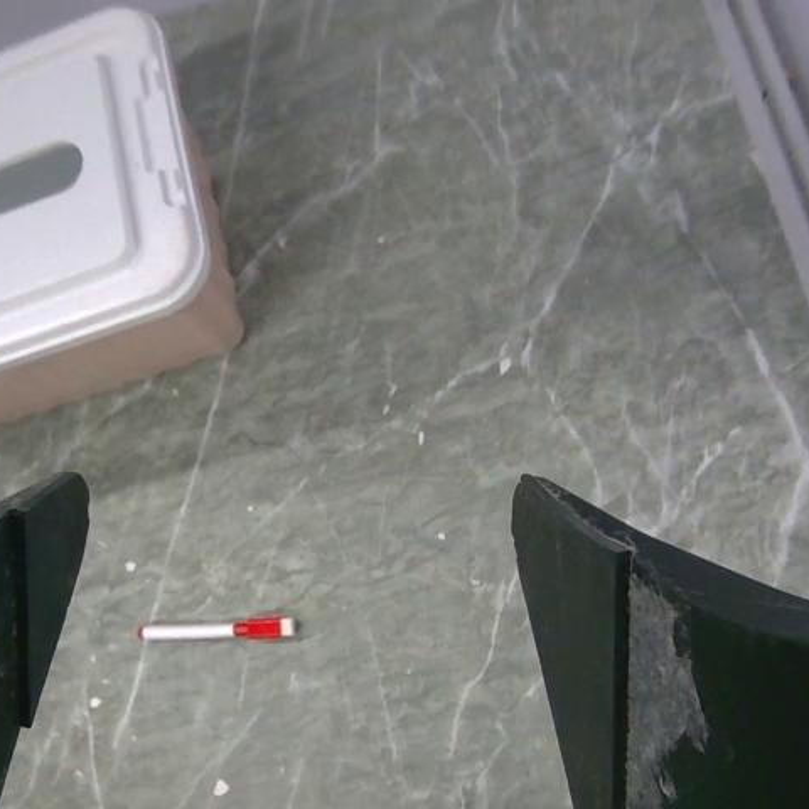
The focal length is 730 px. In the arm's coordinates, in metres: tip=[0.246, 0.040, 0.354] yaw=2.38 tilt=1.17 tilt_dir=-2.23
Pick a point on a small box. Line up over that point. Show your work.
Small box: at (2, 278)
Where the gripper would land: (441, 577)
Offset right in the picture: about -0.233 m
Offset up in the picture: about 0.162 m
Picture right, in the arm's axes = (cos(yaw), sin(yaw)) = (cos(2.38), sin(2.38)) = (-0.724, 0.690)
Picture up, in the arm's axes = (-sin(yaw), cos(yaw)) = (-0.690, -0.724)
Move = offset right * picture right + offset up * picture up = -0.233 * (-0.724, 0.690) + 0.162 * (-0.690, -0.724) = (0.057, -0.278) m
Goal = tip + move = (0.246, 0.040) + (0.057, -0.278) = (0.303, -0.238) m
Length of the move = sqrt(0.057^2 + (-0.278)^2) = 0.284 m
Already lined up (within 0.02 m)? 0.284 >= 0.02, so no
